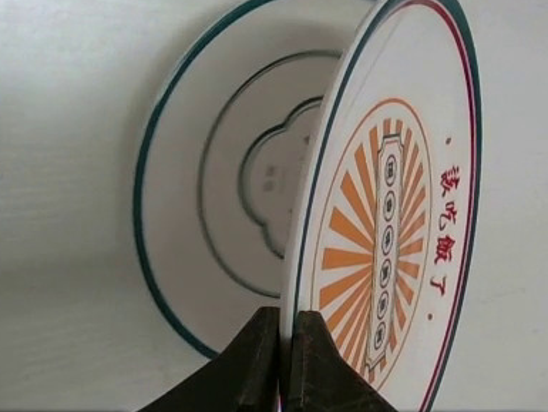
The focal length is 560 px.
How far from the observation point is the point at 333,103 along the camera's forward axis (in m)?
0.15

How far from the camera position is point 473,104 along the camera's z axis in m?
0.23

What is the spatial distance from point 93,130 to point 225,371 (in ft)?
0.50

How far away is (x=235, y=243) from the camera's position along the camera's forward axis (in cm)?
26.6

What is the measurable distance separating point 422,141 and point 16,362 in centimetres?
18.3

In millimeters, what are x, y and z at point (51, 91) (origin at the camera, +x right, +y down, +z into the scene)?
(-81, -41, 213)

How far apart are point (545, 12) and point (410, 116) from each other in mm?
204

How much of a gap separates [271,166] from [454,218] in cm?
8.8

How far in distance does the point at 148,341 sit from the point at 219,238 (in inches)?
2.25

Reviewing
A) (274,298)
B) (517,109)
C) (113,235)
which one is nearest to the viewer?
(113,235)

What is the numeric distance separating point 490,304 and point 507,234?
5.2 centimetres

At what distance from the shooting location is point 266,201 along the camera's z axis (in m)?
0.27

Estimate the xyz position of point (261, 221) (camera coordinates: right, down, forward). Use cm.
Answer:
(-0.6, 0.8, 27.0)

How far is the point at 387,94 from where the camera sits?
181 mm

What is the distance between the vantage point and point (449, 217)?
24.1cm

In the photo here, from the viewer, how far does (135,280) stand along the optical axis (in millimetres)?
245

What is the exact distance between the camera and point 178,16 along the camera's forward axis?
23.0 cm

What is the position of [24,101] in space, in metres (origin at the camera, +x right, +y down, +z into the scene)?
(-0.089, -0.037, 0.209)

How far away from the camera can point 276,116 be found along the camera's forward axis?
0.26 metres

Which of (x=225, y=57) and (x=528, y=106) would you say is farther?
(x=528, y=106)

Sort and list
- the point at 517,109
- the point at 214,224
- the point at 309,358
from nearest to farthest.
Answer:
1. the point at 309,358
2. the point at 214,224
3. the point at 517,109

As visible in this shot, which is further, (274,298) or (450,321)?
(274,298)

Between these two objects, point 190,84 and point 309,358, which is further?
point 190,84
